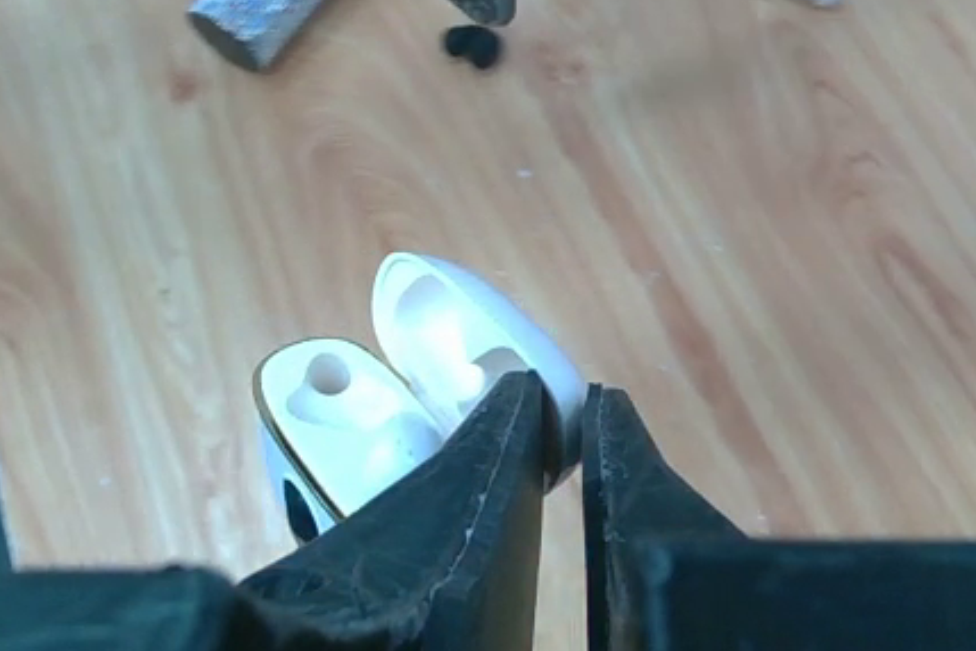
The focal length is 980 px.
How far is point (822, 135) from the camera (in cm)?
42.8
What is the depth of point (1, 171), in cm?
42.3
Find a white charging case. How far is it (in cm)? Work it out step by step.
Position in the image: (360, 417)
Edges: (260, 420), (552, 340)
Size in pixels = sqrt((552 - 260)^2 + (420 - 340)^2) = 303 px
Actual size ≈ 4.8 cm
Distance from the camera = focal length * actual size / size in pixels = 980 * 4.8 / 303 = 15.5 cm
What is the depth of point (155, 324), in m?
0.394
